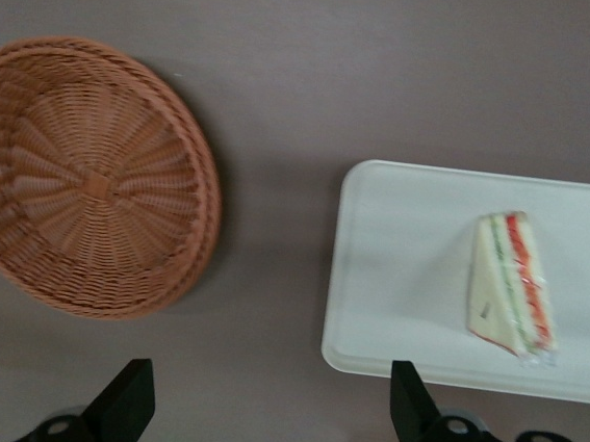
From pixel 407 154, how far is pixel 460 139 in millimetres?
55

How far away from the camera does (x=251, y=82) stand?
41.9cm

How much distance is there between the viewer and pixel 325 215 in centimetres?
45.1

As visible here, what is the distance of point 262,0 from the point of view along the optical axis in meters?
0.397

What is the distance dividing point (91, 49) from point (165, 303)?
10.12 inches

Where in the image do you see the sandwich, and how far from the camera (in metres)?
[511,287], 0.391 metres

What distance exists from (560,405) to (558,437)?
0.512 metres

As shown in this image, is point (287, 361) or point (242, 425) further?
point (242, 425)

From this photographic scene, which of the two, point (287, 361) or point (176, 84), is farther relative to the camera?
point (287, 361)

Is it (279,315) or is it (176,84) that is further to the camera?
(279,315)

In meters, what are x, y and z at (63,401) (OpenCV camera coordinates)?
(-0.329, 0.258, 0.570)

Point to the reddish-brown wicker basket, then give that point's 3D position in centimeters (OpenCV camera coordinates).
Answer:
(84, 178), at (-23.4, -4.7, 45.6)

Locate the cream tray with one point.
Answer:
[407, 251]

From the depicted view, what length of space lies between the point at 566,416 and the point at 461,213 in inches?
12.14

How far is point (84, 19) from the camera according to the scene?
42.0cm

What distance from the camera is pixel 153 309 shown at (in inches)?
17.44

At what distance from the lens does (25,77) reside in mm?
409

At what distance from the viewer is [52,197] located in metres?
0.468

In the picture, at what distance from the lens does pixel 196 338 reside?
1.692ft

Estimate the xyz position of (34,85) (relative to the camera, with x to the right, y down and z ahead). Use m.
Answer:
(-0.265, -0.137, 0.421)
